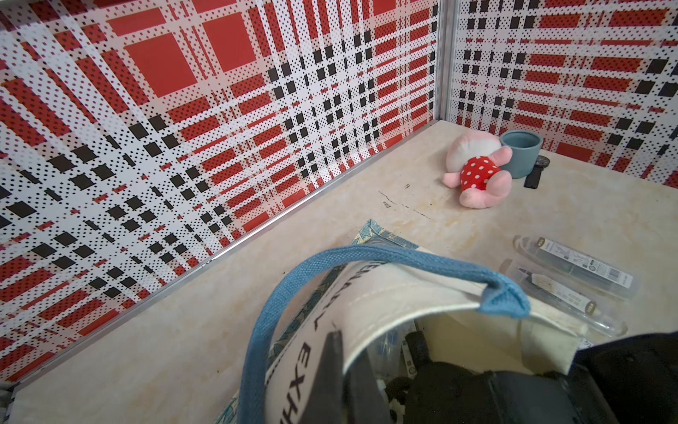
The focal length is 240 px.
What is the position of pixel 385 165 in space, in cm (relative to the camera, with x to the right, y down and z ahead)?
(12.3, -11.7, 67.2)

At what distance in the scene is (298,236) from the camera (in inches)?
21.57

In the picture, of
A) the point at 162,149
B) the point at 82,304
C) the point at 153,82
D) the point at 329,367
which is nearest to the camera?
the point at 329,367

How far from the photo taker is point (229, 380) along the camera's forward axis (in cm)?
36.3

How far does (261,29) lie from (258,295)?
46.6 centimetres

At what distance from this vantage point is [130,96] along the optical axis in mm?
380

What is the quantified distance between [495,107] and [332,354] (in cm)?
80.7

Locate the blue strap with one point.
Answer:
(264, 312)

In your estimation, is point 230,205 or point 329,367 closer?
point 329,367

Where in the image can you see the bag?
[385, 305]

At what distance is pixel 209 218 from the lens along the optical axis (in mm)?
552

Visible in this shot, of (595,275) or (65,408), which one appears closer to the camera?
(595,275)

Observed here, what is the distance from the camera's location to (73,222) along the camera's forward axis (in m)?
0.410

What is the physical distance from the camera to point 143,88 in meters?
0.383

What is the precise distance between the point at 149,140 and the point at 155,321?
0.326 metres

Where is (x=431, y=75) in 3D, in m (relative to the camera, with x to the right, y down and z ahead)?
(0.278, -0.391, 0.738)

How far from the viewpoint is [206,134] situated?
466 mm

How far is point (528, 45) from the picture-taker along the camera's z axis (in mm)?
551

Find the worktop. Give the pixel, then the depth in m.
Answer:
[364, 215], 0.546 m

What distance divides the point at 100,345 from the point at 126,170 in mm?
324
